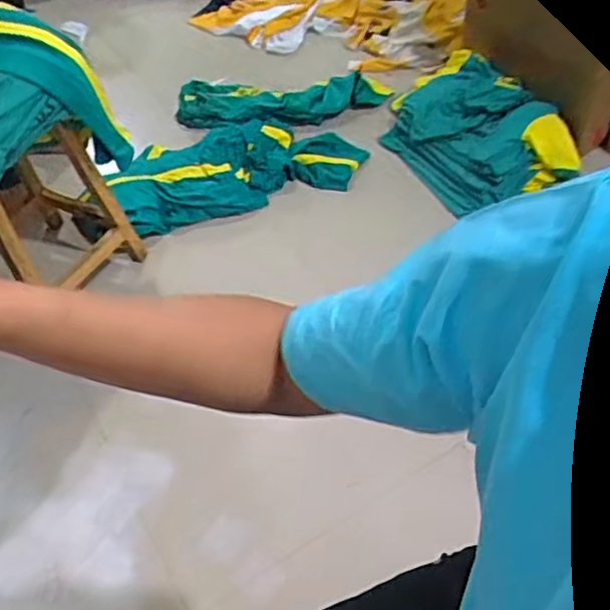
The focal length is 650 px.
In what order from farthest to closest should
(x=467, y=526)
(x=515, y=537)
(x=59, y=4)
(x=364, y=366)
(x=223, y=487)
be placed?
(x=59, y=4) > (x=223, y=487) > (x=467, y=526) > (x=364, y=366) > (x=515, y=537)

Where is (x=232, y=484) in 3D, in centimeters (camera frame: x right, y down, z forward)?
(-14.0, 34.5, 124.4)

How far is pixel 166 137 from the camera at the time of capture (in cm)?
205.6

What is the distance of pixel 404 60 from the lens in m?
2.072

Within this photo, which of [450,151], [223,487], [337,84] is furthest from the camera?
[337,84]

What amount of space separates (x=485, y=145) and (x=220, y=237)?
28.28 inches

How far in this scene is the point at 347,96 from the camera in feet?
6.380

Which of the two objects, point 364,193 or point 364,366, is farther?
point 364,193

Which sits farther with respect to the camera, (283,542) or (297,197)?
(297,197)

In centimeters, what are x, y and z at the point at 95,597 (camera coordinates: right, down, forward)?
(-38.1, 53.2, 117.5)

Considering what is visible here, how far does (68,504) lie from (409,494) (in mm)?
645

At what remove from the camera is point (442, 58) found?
2.022 meters

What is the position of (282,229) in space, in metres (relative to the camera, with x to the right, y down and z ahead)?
(-0.061, -0.203, 1.731)

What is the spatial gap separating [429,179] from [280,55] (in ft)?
2.764

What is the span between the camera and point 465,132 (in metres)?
1.683

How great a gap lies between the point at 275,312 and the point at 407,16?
6.321 feet

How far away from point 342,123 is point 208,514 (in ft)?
3.865

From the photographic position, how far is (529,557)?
324 mm

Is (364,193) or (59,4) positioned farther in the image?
(59,4)

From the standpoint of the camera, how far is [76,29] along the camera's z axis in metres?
2.430

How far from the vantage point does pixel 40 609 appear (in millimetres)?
1159

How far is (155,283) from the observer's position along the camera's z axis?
1675 millimetres

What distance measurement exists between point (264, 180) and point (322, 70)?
2.198 ft
